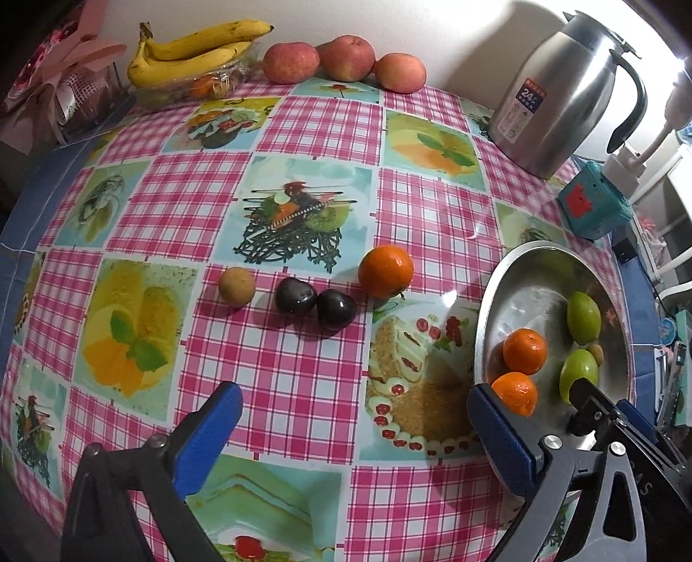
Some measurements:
### Is pixel (351, 497) out past 4 inches from the camera? Yes or no?
yes

### Please report the distance between the lens and pixel (581, 347). Report lengths in inches.
approx. 7.8 inches

### Check which of pixel (496, 214) and pixel (507, 310) is farther from the camera.
pixel (496, 214)

### What is the range offset of pixel (319, 116) behind pixel (327, 508), in inches?
approx. 5.6 inches

### Pixel (298, 93) — depth, in inches?
approx. 11.6 inches

### How far do you reckon pixel (581, 347) is from pixel (496, 214), in inches?
approx. 6.7 inches

### Any idea how far pixel (327, 508) is from pixel (298, 93), in inches?
approx. 17.0 inches

